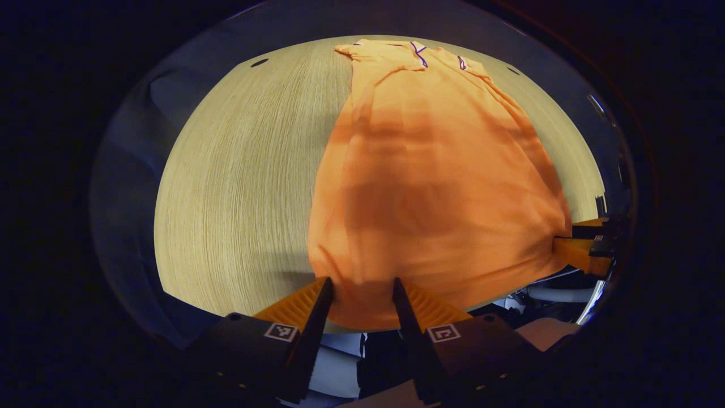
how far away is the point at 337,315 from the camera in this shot It's about 14 cm away.
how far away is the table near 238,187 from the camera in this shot It's about 17 cm away.
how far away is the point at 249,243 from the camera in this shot It's about 16 cm away.
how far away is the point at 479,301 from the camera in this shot It's about 13 cm away.
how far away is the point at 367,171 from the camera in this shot It's about 16 cm away.
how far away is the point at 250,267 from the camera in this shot It's about 15 cm away.
